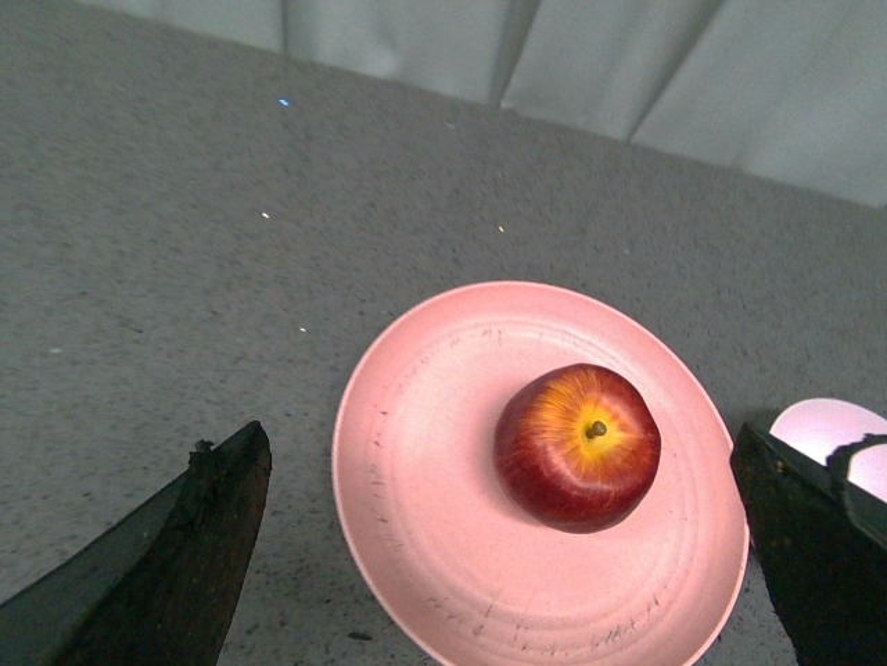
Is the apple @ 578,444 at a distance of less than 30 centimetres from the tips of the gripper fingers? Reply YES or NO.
YES
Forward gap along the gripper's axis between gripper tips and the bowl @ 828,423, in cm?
About 18.5 centimetres, forward only.
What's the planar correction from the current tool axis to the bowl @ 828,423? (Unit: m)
It's 0.225 metres right and 0.144 metres down.
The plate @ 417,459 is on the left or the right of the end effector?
Confirmed: left.
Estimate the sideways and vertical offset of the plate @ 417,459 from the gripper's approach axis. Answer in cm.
You'd move 2.3 centimetres left and 13.9 centimetres down.
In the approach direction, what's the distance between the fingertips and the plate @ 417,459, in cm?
About 15.0 centimetres.
